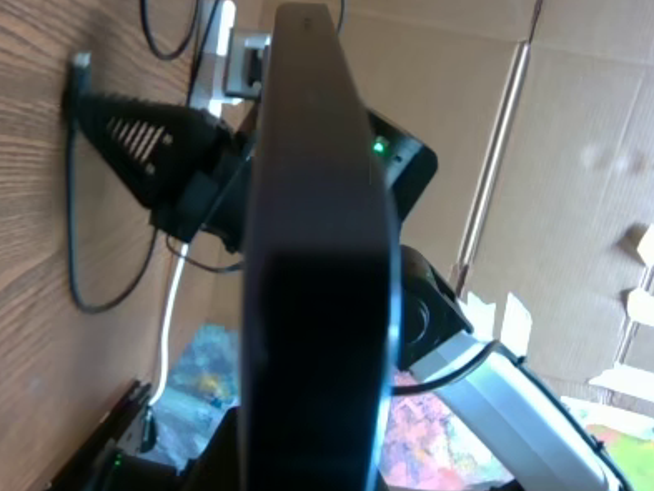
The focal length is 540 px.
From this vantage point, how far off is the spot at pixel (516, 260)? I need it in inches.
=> about 38.9 in
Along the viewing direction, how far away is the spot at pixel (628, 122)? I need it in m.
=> about 0.935 m
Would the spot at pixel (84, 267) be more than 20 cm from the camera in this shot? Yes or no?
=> yes
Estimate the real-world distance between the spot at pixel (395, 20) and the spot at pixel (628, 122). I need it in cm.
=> about 41.5 cm
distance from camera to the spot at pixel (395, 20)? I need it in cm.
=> about 91.0 cm
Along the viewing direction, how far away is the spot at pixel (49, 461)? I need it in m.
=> about 0.398 m
